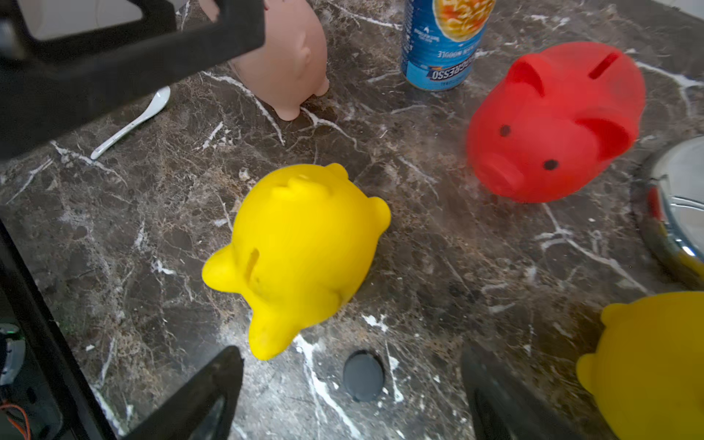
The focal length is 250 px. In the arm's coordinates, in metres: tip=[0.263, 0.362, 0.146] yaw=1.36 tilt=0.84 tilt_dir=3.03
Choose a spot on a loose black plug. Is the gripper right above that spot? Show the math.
Loose black plug: at (363, 376)
Going straight down, the gripper lands at: (368, 338)
Offset right in the image ≈ -0.005 m
Offset up in the image ≈ -0.027 m
Image right, in the arm's axes = (cos(yaw), sin(yaw)) = (cos(1.36), sin(1.36)) = (0.209, 0.978)
Image up, in the arm's axes = (-sin(yaw), cos(yaw)) = (-0.978, 0.209)
Move = offset right × image right + offset up × image up = -0.005 × (0.209, 0.978) + (-0.027) × (-0.978, 0.209) = (0.025, -0.011) m
New position = tip + move = (0.263, 0.362) + (0.025, -0.011) = (0.288, 0.351) m
Distance to move = √(0.025² + (-0.011)²) = 0.027 m
Lined up (within 0.02 m)? 0.027 ≥ 0.02, so no
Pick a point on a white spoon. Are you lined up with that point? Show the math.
White spoon: at (133, 121)
Going straight down, the gripper lands at: (368, 338)
Offset right in the image ≈ -0.297 m
Offset up in the image ≈ 0.235 m
Image right, in the arm's axes = (cos(yaw), sin(yaw)) = (cos(1.36), sin(1.36)) = (0.209, 0.978)
Image up, in the arm's axes = (-sin(yaw), cos(yaw)) = (-0.978, 0.209)
Move = offset right × image right + offset up × image up = -0.297 × (0.209, 0.978) + 0.235 × (-0.978, 0.209) = (-0.292, -0.241) m
New position = tip + move = (0.263, 0.362) + (-0.292, -0.241) = (-0.029, 0.121) m
Distance to move = √((-0.292)² + (-0.241)²) = 0.379 m
Lined up (within 0.02 m)? 0.379 ≥ 0.02, so no
